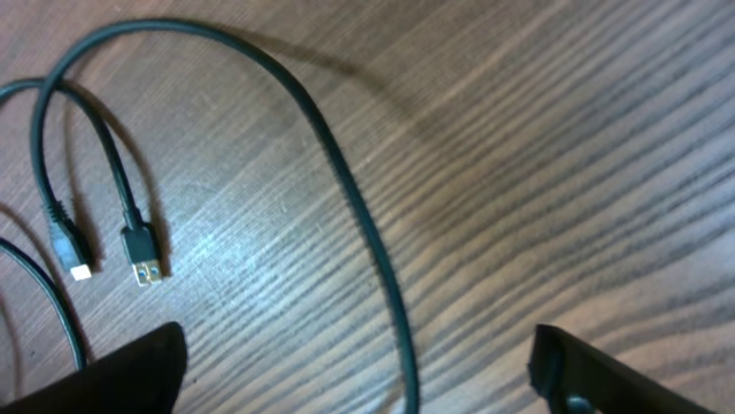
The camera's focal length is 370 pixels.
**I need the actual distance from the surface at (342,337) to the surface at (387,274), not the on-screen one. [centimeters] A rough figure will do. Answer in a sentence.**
The actual distance between the surface at (342,337) and the surface at (387,274) is close to 4 centimetres.

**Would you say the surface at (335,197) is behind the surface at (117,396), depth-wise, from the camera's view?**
Yes.

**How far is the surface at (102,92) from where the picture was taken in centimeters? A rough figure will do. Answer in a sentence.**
From the viewpoint of this photo, the surface at (102,92) is 19 centimetres away.

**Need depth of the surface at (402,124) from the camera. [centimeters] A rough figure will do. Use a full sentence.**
The distance from the camera to the surface at (402,124) comes out to 16 centimetres.

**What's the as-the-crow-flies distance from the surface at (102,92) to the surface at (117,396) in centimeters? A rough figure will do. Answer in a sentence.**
The distance separating the surface at (102,92) and the surface at (117,396) is roughly 18 centimetres.

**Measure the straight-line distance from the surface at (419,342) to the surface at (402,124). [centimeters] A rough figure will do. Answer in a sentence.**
The direct distance between the surface at (419,342) and the surface at (402,124) works out to 10 centimetres.

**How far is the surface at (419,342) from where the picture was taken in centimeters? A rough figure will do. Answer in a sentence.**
Along the camera's viewing axis, the surface at (419,342) is 17 centimetres out.

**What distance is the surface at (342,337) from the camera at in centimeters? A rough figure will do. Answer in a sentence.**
The surface at (342,337) appears at a camera distance of 18 centimetres.

